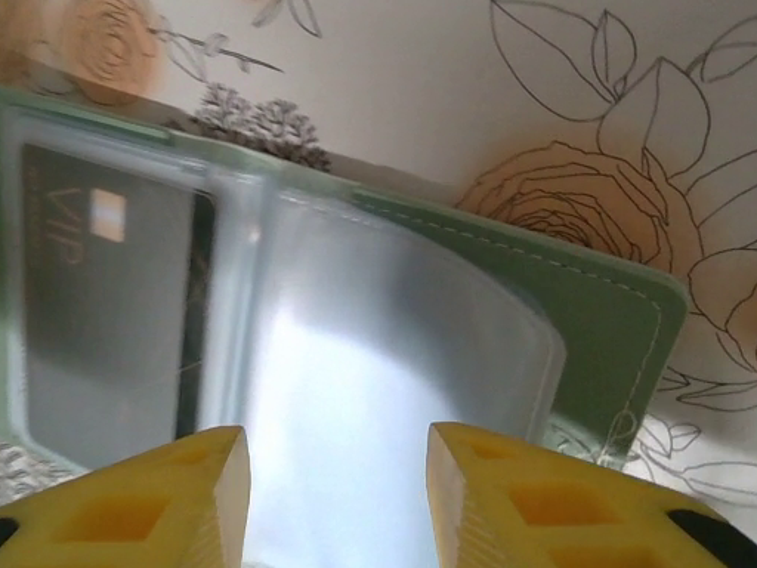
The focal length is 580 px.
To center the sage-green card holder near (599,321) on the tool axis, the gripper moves 4 cm right and 2 cm up.
